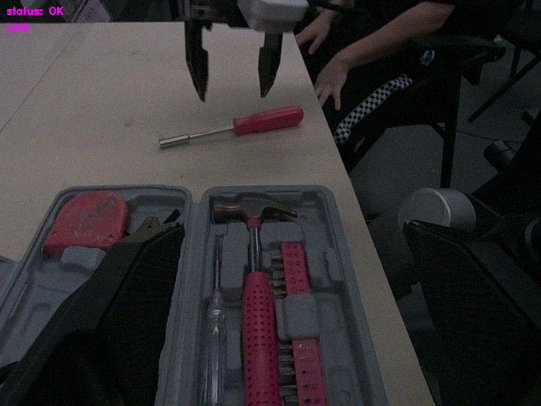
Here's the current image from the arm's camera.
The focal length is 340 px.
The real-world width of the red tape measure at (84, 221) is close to 2 inches.
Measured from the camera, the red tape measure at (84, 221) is 11 inches away.
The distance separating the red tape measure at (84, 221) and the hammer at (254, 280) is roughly 6 inches.
